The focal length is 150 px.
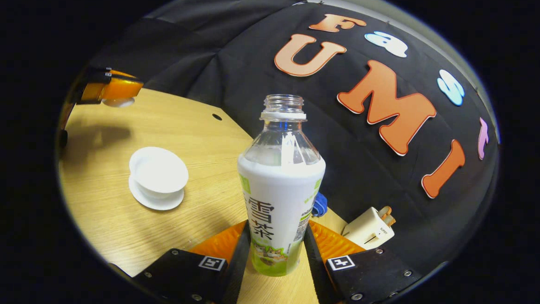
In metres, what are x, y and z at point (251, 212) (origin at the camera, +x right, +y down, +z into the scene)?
(-0.014, 0.050, 0.102)

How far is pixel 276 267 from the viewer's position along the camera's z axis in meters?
0.116

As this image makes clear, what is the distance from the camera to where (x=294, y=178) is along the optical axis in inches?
3.10

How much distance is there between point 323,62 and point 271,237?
70.2 cm

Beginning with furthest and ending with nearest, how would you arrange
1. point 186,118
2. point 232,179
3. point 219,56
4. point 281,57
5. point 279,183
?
1. point 219,56
2. point 281,57
3. point 186,118
4. point 232,179
5. point 279,183

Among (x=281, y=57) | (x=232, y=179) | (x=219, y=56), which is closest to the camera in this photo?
(x=232, y=179)

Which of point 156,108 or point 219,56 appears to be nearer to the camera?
point 156,108

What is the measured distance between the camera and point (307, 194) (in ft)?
0.285

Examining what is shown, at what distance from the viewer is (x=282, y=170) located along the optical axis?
0.079 meters

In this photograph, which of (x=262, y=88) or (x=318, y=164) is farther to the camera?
(x=262, y=88)

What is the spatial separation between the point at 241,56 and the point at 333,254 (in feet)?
3.203

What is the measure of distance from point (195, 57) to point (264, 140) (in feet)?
2.972

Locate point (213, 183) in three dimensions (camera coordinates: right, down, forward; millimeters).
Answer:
(-124, 77, 305)

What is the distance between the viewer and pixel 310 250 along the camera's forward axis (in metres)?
0.087

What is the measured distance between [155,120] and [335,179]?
682 millimetres

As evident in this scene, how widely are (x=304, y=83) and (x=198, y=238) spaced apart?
664mm

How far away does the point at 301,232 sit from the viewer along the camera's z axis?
0.105 metres

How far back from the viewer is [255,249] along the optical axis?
12.0 cm

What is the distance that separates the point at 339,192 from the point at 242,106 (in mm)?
637

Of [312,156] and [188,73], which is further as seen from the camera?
[188,73]

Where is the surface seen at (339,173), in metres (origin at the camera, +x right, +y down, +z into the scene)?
(0.269, 0.092, 0.528)

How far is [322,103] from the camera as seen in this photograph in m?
0.534

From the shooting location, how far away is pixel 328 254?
0.073 meters
